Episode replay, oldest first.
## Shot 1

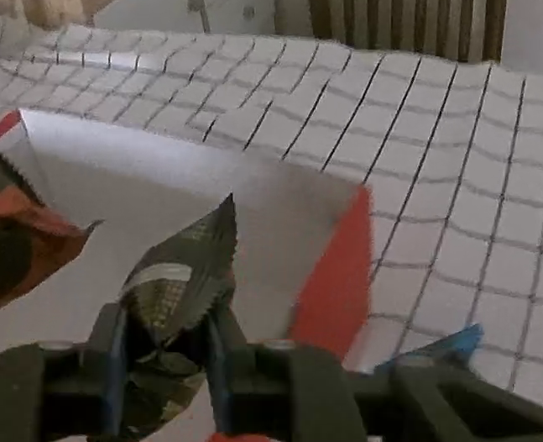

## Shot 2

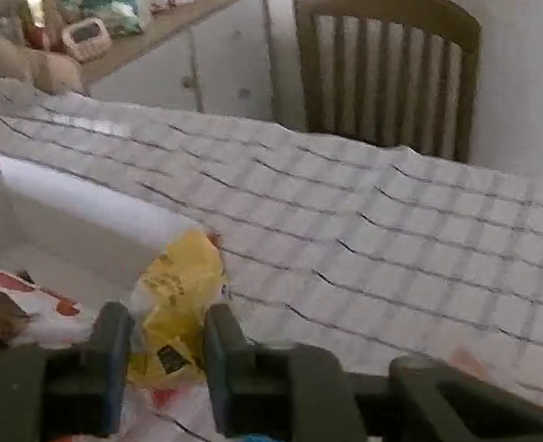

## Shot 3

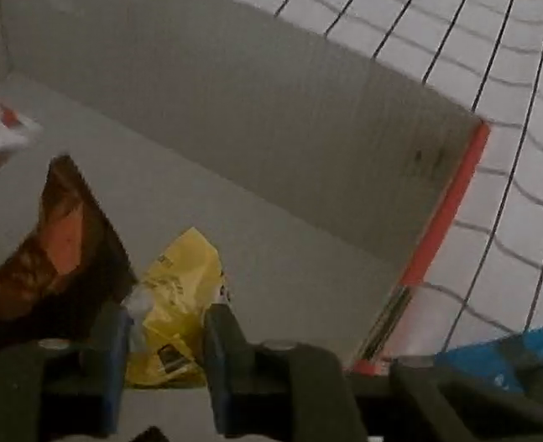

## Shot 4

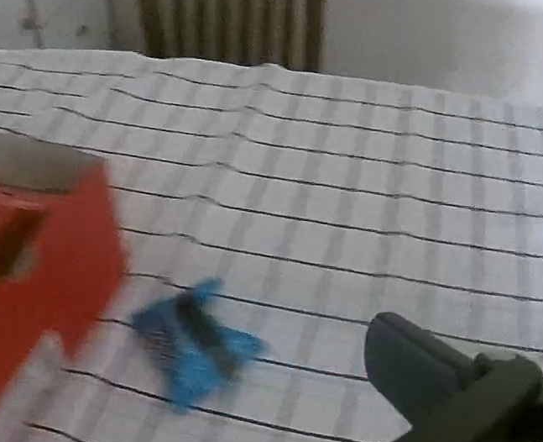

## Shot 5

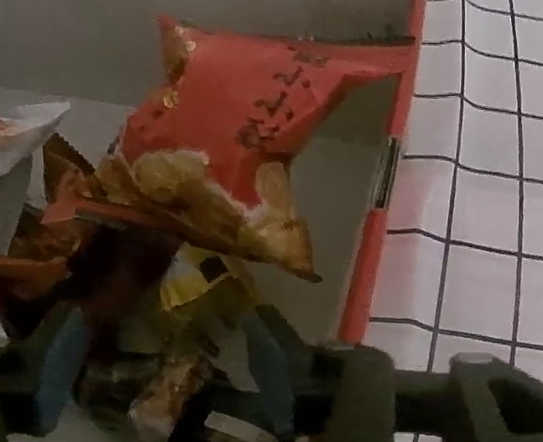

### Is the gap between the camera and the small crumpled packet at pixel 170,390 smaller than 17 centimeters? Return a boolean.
False

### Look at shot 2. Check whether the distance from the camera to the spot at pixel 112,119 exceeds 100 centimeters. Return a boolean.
False

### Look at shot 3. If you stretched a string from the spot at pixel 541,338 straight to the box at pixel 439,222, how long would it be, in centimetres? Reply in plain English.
Roughly 11.6 centimeters in a straight line.

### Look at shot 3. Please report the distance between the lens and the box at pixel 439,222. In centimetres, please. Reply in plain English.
I'd say 19.4 centimeters.

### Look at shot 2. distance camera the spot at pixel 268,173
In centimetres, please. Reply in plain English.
It's about 69.7 centimeters away.

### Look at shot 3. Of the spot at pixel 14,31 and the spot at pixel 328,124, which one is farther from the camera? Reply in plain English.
The spot at pixel 14,31, by depth.

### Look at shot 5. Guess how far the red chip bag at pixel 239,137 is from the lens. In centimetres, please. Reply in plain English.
Its depth is about 19.3 centimeters.

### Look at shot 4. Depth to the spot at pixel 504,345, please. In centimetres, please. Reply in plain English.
That's 40.9 centimeters.

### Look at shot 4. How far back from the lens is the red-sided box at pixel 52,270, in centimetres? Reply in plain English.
35.3 centimeters or so.

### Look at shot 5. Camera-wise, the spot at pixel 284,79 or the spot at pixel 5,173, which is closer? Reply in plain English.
The spot at pixel 284,79, I think.

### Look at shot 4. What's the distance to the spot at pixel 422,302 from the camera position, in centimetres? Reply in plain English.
Approximately 44.2 centimeters.

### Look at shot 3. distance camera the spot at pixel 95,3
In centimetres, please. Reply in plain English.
I'd estimate 29.2 centimeters.

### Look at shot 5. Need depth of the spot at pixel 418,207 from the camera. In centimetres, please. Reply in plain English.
The spot at pixel 418,207 sits about 30.6 centimeters away.

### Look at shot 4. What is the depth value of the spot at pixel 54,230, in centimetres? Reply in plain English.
Roughly 34.8 centimeters.

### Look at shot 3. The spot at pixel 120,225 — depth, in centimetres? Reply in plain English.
Maybe 30.4 centimeters.

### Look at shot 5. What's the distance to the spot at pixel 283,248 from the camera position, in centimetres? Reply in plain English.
It's about 20.2 centimeters away.

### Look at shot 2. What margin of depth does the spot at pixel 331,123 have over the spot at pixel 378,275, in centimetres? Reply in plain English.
Depth difference is 90.4 centimeters.

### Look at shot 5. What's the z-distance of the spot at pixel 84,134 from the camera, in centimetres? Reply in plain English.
It's 34.1 centimeters away.

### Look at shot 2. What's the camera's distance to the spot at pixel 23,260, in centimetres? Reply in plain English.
I'd estimate 59.5 centimeters.

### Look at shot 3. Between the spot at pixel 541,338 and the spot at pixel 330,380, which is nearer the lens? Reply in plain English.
The spot at pixel 330,380 is nearer.

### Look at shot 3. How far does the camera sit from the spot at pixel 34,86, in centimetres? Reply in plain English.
35.3 centimeters.

